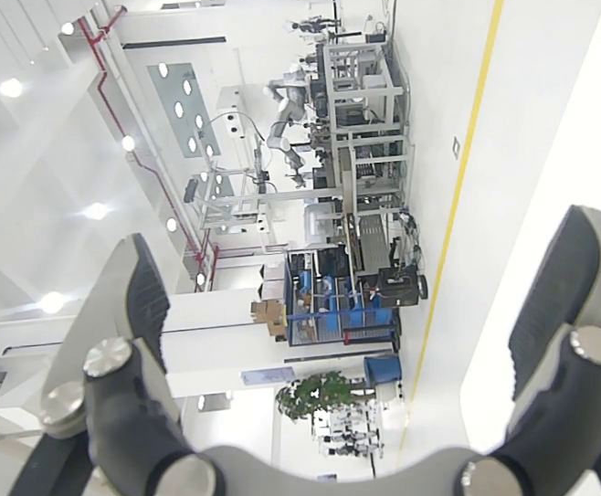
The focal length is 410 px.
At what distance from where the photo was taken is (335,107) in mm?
4011

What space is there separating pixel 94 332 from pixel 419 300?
4.534m

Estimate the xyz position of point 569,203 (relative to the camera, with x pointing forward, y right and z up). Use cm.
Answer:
(36.1, 26.2, 4.4)

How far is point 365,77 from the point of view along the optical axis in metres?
3.956

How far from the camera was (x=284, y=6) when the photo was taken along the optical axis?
5.322 meters

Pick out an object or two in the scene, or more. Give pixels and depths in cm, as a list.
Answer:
- leafy plant (313,397): 624.7 cm

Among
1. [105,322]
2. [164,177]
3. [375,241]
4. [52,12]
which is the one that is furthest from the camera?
[164,177]

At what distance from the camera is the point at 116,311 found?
10.0 centimetres

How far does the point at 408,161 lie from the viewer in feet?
14.135

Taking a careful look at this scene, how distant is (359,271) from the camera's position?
185.75 inches

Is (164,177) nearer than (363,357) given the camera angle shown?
No

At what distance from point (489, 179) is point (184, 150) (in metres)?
5.541

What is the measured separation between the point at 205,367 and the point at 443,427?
339.5 cm

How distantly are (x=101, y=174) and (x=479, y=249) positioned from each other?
17.122 feet

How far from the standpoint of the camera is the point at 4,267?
4.788 meters

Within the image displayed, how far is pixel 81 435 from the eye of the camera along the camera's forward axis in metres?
0.087

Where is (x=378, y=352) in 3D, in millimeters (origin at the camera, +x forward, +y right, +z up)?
(5983, 1178, -1462)

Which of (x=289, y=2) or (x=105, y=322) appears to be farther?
(x=289, y=2)
